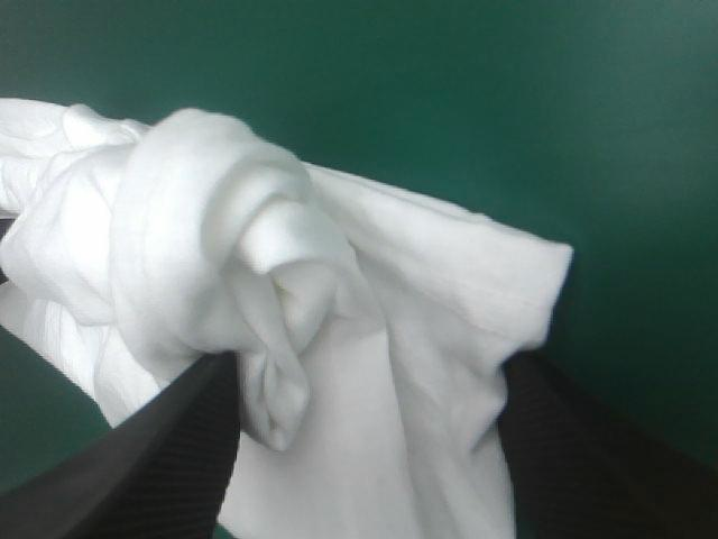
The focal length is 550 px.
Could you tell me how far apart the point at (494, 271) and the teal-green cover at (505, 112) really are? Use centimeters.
About 3.1 centimetres
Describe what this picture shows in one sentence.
A crumpled, folded piece of white fabric lies on a dark green surface, with the dark, blurry tips of a gripper at the bottom edge.
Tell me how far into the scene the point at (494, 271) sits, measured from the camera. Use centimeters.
About 11.0 centimetres
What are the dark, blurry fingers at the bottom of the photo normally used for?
Gripping and picking things up
